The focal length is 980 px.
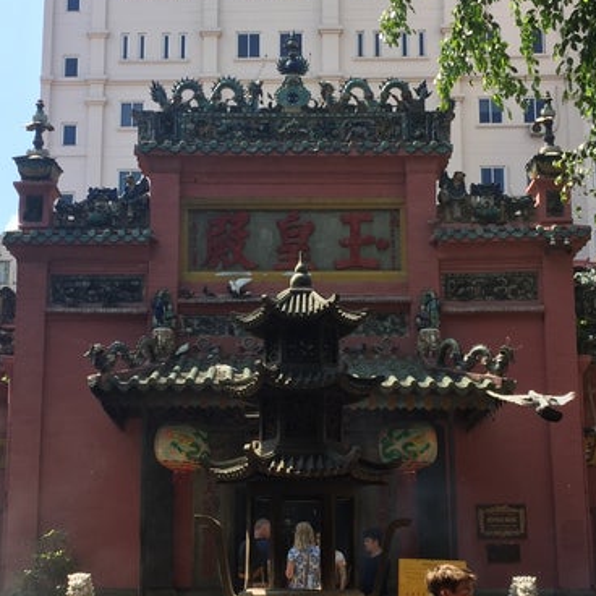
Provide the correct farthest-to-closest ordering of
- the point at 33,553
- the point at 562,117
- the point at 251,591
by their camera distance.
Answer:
the point at 562,117 > the point at 33,553 > the point at 251,591

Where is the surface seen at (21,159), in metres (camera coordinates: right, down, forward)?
(-4.41, -2.21, 15.59)

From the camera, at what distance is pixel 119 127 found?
45225mm

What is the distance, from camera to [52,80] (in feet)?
149

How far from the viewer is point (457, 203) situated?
1526 cm

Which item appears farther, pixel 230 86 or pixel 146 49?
pixel 146 49

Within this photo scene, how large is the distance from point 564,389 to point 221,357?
16.7 ft

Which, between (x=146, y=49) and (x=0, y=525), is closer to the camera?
(x=0, y=525)

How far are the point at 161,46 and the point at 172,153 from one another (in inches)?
1280

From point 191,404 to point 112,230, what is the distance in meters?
3.56

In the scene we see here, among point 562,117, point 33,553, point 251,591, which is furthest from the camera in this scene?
point 562,117

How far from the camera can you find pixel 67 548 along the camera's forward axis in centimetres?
1392

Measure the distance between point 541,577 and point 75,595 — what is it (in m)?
6.62

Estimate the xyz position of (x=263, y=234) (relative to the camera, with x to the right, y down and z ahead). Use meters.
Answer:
(-0.55, -1.00, 15.36)

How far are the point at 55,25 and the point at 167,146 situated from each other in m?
33.9

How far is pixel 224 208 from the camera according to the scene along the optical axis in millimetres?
15429

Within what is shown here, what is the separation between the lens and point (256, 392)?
9.04 metres

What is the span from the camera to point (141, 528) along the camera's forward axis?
13717mm

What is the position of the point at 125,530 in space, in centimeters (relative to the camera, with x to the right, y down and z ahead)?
(-254, 342, 1411)

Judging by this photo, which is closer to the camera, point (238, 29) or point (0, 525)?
point (0, 525)

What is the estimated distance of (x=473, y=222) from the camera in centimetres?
1517

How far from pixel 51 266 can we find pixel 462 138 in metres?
31.3

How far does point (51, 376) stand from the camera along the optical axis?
1477 cm
